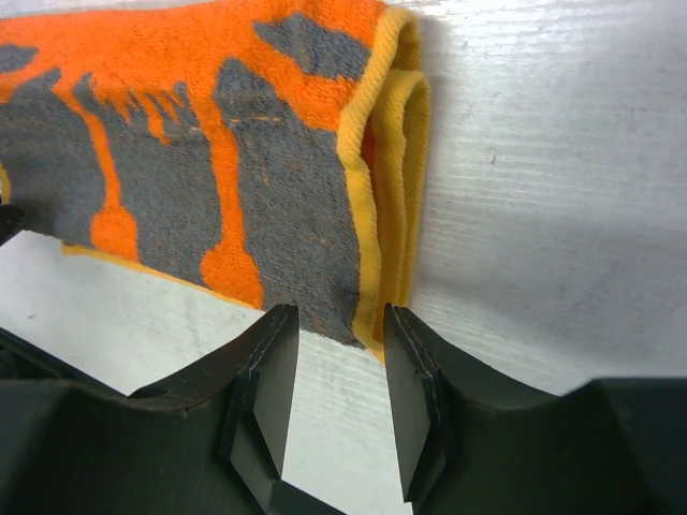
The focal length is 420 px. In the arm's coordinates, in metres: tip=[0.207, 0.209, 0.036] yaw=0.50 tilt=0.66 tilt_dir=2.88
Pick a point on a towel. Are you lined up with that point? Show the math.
Towel: at (230, 149)
Where the gripper would land if lowered straight down: (350, 293)
Error right in the image ≈ -0.059 m
Error up in the image ≈ 0.047 m
Image right, in the arm's axes = (cos(yaw), sin(yaw)) = (cos(0.50), sin(0.50)) = (0.878, 0.479)
Image up, in the arm's axes = (-sin(yaw), cos(yaw)) = (-0.479, 0.878)
Move = error right · image right + error up · image up = -0.059 · (0.878, 0.479) + 0.047 · (-0.479, 0.878) = (-0.074, 0.013) m
Goal = tip + move = (0.207, 0.209) + (-0.074, 0.013) = (0.133, 0.222) m
Length of the move = √((-0.074)² + 0.013²) = 0.075 m
Lined up (within 0.02 m)? 0.075 ≥ 0.02, so no
